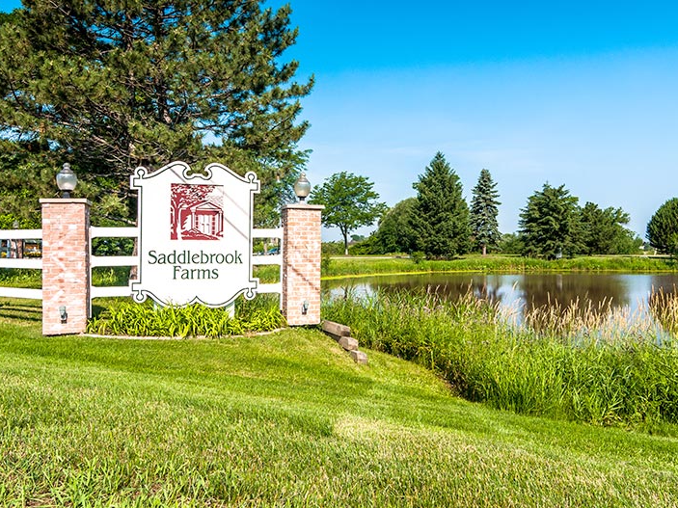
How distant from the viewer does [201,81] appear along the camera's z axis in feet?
45.0

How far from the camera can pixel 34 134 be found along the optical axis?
14329 mm

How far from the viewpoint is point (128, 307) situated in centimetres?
900

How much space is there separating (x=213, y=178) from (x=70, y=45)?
26.8 ft

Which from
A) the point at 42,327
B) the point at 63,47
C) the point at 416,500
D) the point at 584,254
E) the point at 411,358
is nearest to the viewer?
the point at 416,500

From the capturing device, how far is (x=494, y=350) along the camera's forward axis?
28.2ft

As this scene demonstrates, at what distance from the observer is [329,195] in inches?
2405

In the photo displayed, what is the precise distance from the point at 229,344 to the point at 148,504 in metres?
5.93

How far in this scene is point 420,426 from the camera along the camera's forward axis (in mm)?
4672

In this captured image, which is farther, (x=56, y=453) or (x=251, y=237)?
(x=251, y=237)

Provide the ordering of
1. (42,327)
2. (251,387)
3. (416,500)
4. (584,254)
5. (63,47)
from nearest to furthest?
1. (416,500)
2. (251,387)
3. (42,327)
4. (63,47)
5. (584,254)

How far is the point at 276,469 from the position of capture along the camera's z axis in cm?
301

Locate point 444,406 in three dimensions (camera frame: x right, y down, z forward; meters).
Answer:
(1.19, 1.73, 6.31)

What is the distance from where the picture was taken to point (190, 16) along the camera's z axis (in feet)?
44.9

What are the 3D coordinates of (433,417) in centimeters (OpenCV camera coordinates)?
(91, 157, 534)

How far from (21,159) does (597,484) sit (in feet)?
54.5

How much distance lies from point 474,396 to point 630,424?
1.95m

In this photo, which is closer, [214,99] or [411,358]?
[411,358]

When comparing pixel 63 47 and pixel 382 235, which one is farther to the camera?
pixel 382 235

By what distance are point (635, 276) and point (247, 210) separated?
35497 millimetres

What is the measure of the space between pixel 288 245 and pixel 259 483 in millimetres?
6929

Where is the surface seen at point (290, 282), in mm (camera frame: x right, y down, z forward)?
(-834, 500, 9624)

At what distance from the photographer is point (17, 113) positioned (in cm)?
1234
